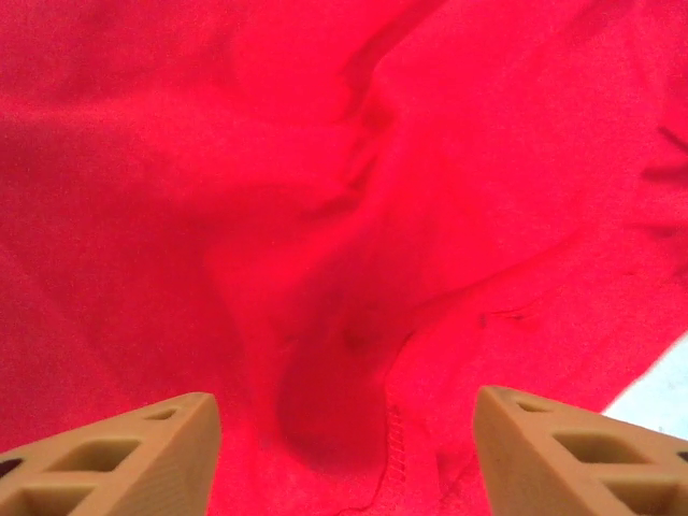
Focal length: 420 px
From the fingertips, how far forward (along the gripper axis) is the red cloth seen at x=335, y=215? 63 millimeters
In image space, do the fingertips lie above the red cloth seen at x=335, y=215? no
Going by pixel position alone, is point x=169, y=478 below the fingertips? yes
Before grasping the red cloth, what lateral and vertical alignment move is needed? left: 3 millimeters, then up: 22 millimeters
